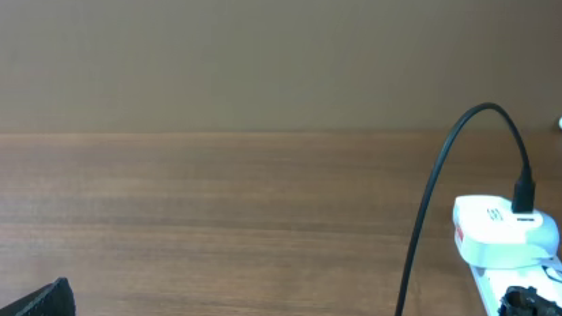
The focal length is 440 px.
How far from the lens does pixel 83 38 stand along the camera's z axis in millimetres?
613

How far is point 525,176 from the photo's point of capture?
1.068 ft

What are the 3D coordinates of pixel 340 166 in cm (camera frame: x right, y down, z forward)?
(7.3, 1.0, 53.9)

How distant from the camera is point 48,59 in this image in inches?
24.88

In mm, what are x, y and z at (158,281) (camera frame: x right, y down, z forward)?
(-103, 104, 378)

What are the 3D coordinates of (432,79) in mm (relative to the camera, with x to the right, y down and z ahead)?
(205, -106, 593)

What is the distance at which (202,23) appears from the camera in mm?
587

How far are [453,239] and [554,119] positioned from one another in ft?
1.054

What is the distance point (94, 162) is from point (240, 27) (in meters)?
0.263

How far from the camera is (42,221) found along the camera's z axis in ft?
1.541

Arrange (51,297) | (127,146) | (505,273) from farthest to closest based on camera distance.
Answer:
(127,146) → (505,273) → (51,297)

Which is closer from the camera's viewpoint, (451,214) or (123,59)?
(451,214)

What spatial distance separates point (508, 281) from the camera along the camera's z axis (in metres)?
0.321

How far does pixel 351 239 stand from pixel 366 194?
8.1 centimetres

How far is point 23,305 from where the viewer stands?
0.263 feet

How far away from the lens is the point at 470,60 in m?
0.576

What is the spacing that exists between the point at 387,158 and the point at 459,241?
0.704 ft

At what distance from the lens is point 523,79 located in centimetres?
58.1

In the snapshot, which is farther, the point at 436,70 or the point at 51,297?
the point at 436,70

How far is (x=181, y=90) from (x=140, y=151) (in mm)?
105

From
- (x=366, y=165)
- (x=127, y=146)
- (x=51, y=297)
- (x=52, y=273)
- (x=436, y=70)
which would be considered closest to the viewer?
(x=51, y=297)

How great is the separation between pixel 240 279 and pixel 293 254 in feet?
0.178

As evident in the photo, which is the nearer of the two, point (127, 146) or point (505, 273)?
point (505, 273)
